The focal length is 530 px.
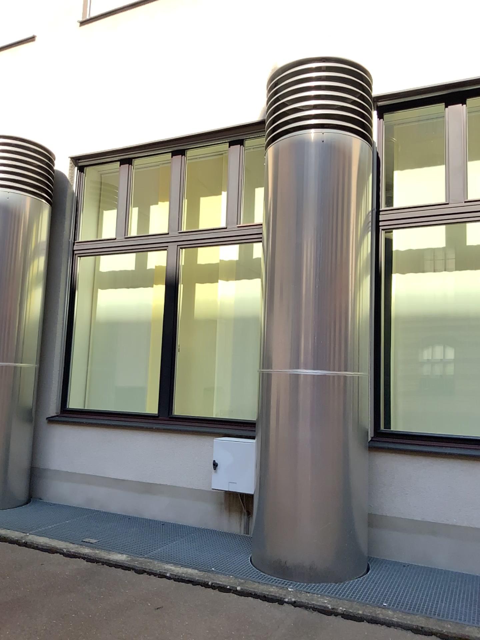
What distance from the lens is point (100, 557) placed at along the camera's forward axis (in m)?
3.65

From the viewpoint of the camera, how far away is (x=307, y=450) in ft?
11.3

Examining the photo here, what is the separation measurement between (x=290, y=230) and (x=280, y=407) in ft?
3.92

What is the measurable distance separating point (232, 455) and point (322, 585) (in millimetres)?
1281

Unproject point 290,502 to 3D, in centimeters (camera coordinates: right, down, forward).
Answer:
(31, 118, 343)

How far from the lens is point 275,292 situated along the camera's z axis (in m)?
3.62

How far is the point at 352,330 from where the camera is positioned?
359cm

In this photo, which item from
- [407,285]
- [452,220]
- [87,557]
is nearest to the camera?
[87,557]

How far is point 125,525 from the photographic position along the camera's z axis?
14.8 ft

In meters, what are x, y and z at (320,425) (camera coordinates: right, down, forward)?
(0.51, 0.69, 3.46)

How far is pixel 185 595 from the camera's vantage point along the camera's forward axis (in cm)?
313

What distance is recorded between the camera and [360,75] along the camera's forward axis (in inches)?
145

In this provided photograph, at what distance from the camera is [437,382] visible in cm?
447

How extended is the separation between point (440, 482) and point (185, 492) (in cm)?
214

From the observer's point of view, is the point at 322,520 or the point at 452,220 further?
the point at 452,220

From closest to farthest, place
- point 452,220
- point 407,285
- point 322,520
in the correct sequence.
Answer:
point 322,520 < point 452,220 < point 407,285

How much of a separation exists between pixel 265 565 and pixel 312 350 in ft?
4.70

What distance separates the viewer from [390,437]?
411 centimetres

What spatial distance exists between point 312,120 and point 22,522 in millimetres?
3860

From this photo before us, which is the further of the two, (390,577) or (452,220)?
(452,220)

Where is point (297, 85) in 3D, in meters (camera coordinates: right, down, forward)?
(0.41, -1.68, 3.85)

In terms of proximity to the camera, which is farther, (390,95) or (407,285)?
(407,285)

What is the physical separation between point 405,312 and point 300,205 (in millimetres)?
1622
